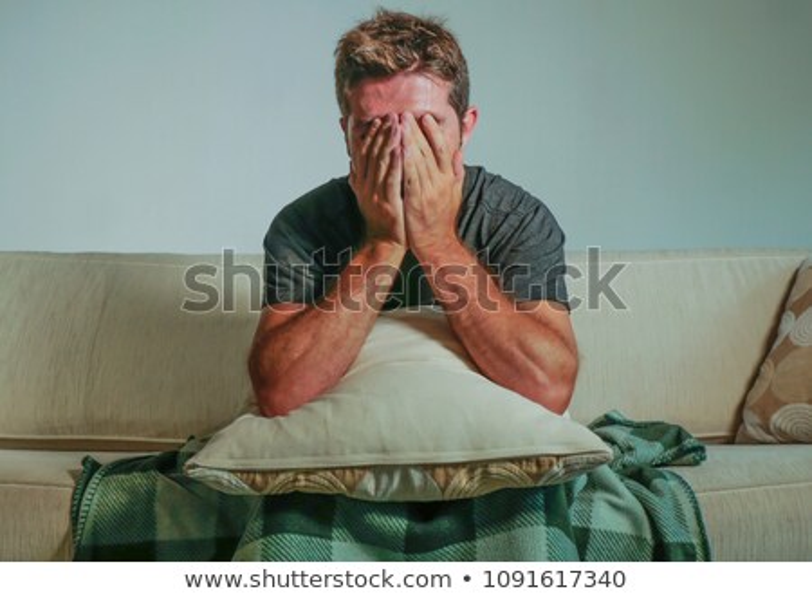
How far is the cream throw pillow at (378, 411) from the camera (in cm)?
112.7
